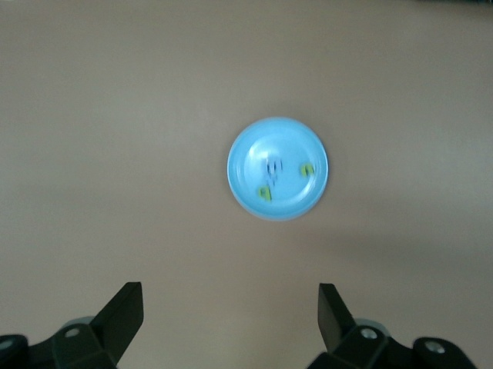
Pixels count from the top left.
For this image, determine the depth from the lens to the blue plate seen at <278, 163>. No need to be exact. 24 inches
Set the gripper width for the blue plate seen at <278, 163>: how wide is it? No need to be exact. 8 inches
